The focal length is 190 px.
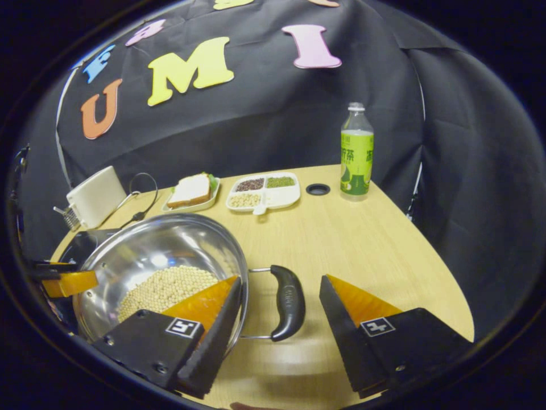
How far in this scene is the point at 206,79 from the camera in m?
0.495

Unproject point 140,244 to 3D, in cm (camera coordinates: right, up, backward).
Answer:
(-21.5, -6.9, -23.3)

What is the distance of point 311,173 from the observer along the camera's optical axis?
489 millimetres

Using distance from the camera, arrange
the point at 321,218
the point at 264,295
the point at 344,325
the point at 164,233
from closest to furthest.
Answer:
the point at 344,325, the point at 264,295, the point at 164,233, the point at 321,218

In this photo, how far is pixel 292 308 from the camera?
10.7 centimetres

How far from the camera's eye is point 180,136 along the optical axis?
59.9 centimetres

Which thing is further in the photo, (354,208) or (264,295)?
(354,208)

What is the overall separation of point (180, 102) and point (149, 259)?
64.3 cm

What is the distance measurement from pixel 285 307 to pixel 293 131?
0.629 meters

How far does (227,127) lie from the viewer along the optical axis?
0.597 m

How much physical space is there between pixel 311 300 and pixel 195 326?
15.3 cm

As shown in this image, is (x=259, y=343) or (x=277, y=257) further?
(x=277, y=257)

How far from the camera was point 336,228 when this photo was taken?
0.927ft

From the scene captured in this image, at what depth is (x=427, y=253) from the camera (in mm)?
188

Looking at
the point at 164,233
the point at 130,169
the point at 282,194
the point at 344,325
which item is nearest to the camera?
the point at 344,325

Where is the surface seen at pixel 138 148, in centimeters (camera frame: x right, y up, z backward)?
(-57.6, 27.5, -59.1)

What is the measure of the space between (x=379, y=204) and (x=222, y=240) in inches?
11.61

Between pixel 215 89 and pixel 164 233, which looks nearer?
pixel 164 233

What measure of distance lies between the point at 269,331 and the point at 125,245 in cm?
25.9

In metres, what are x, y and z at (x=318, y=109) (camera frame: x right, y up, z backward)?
(0.157, 0.384, -0.553)

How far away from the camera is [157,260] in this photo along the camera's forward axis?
235 millimetres

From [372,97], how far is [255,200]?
59.9cm

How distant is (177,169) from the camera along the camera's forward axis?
0.672 metres
